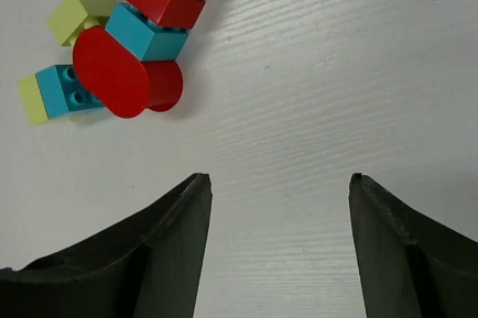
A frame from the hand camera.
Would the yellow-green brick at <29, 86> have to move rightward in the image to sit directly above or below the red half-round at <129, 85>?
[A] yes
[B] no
A
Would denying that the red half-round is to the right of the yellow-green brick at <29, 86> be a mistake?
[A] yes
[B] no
A
